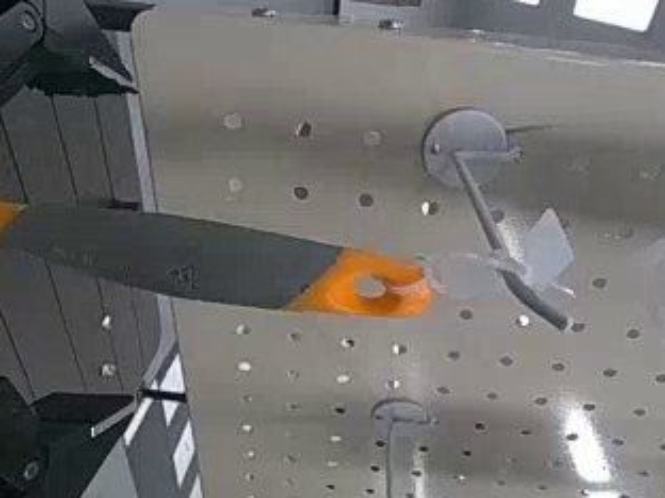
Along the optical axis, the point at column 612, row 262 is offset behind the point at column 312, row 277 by 99 millimeters.
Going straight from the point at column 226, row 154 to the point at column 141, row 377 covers 781 millimeters.
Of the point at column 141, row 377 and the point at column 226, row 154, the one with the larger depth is the point at column 141, row 377.
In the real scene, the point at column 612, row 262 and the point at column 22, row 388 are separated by 619 millimeters, point to point.
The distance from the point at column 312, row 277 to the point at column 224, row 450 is 258 millimeters.
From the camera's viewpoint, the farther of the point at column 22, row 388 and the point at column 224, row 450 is the point at column 22, row 388.
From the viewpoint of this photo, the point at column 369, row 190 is 202 millimeters away.
